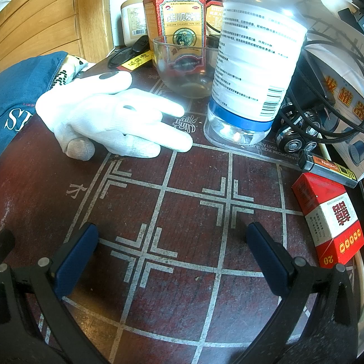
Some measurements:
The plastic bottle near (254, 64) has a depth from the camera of 10 centimetres.
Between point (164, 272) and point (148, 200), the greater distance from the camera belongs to point (148, 200).
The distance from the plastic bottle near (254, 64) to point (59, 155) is 23 centimetres.
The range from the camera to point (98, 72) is 34 centimetres.
